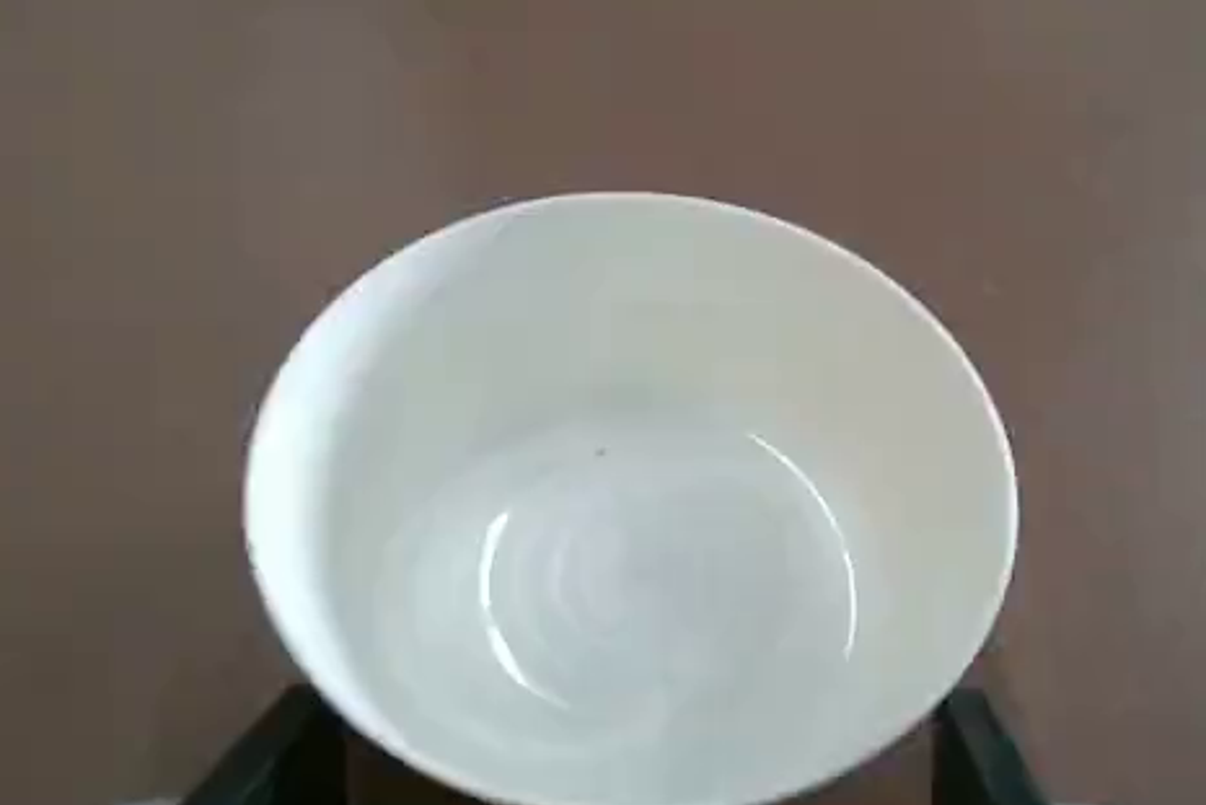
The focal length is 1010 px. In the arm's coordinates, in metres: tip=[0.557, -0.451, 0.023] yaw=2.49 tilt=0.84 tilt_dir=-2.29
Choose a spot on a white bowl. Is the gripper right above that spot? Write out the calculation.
White bowl: at (627, 516)
Going straight down, the gripper lands at: (644, 719)
Gap right in the picture ≈ -0.004 m
Gap up in the picture ≈ 0.036 m
Picture right, in the arm's axes = (cos(yaw), sin(yaw)) = (cos(2.49), sin(2.49)) = (-0.795, 0.606)
Picture up, in the arm's axes = (-sin(yaw), cos(yaw)) = (-0.606, -0.795)
Move = gap right × picture right + gap up × picture up = -0.004 × (-0.795, 0.606) + 0.036 × (-0.606, -0.795) = (-0.019, -0.031) m
New position = tip + move = (0.557, -0.451) + (-0.019, -0.031) = (0.538, -0.482) m
Distance to move = √((-0.019)² + (-0.031)²) = 0.036 m
Lined up (within 0.02 m)? 0.036 ≥ 0.02, so no
